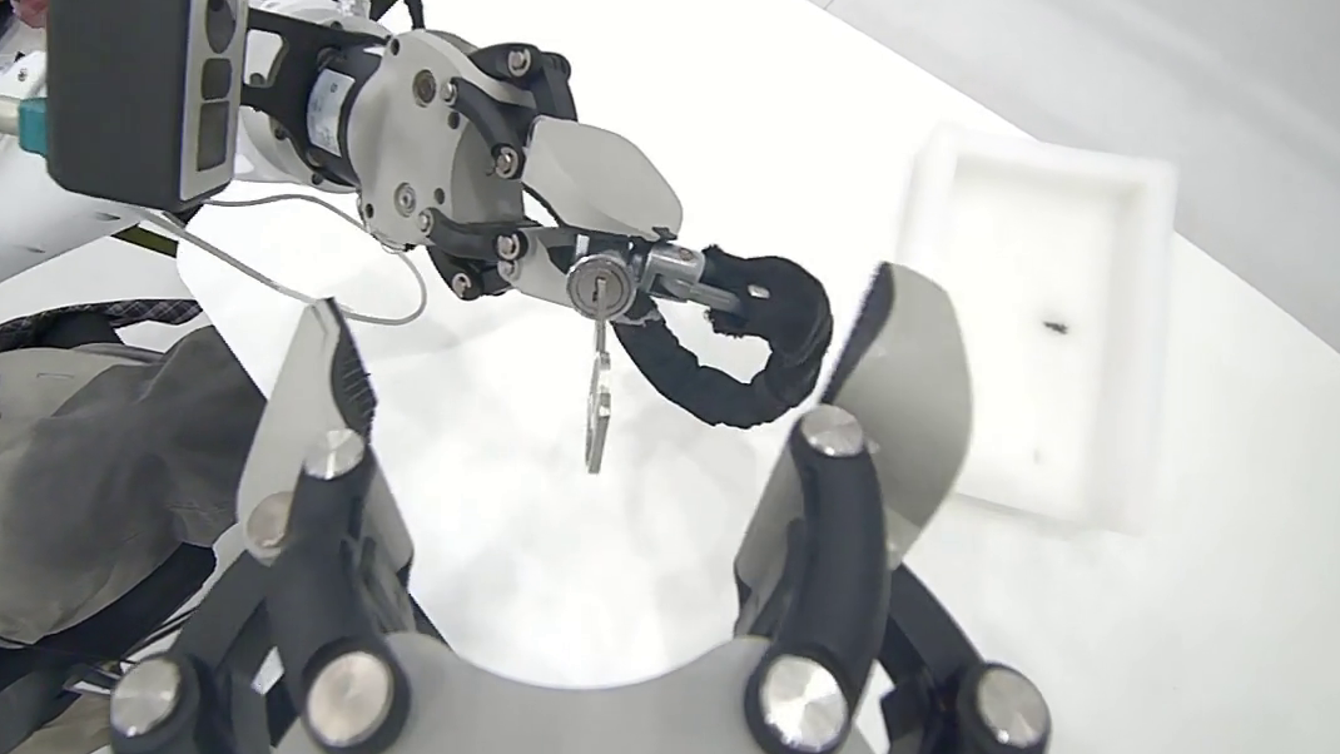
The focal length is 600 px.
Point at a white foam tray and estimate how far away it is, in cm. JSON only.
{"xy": [1047, 246], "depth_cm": 42.0}
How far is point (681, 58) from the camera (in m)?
0.535
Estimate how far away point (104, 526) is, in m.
0.578
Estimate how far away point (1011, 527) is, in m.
0.398
